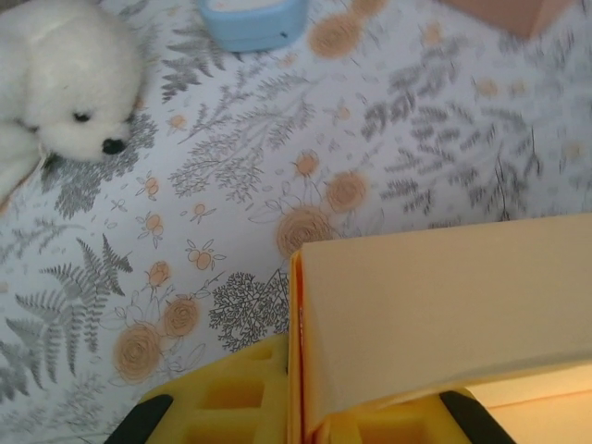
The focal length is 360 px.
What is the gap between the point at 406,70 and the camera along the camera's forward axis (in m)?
0.269

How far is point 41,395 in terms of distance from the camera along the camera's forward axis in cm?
27.0

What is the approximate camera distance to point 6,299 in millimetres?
311

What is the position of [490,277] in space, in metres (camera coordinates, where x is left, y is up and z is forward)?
(-0.038, -0.011, 0.071)

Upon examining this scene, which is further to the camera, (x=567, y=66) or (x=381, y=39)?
(x=381, y=39)

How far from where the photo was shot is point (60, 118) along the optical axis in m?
0.279

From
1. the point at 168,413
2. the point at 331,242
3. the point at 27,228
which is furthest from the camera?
the point at 27,228

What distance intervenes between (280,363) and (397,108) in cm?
23.1

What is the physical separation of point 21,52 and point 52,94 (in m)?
0.030

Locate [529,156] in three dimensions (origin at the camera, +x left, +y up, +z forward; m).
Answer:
(-0.144, 0.041, 0.223)

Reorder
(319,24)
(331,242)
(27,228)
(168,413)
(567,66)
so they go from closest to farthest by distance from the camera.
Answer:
(168,413)
(331,242)
(567,66)
(319,24)
(27,228)

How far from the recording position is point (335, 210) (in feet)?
0.819

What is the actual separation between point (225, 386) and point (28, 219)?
1.186ft

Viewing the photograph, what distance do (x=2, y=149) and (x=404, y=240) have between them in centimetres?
35.9

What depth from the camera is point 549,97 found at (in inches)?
9.12

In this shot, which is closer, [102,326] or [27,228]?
[102,326]

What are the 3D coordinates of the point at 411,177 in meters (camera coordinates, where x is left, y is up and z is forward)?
(-0.075, 0.031, 0.242)

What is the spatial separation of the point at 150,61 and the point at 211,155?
5.71 inches

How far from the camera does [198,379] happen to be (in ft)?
0.222

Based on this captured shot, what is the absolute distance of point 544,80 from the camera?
23.6 centimetres

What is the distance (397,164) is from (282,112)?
10.3 centimetres

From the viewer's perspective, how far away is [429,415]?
0.055m

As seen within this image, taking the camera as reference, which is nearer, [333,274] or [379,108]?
[333,274]
